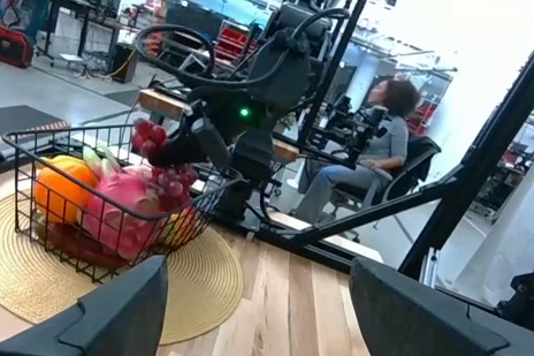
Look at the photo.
<question>Name the horizontal side of the basket at [154, 234], as seen in the picture, where the gripper is.</question>
<answer>Right.</answer>
<question>The pink dragon fruit at [123, 232] to the left of the fingertips?</question>
<answer>Yes.</answer>
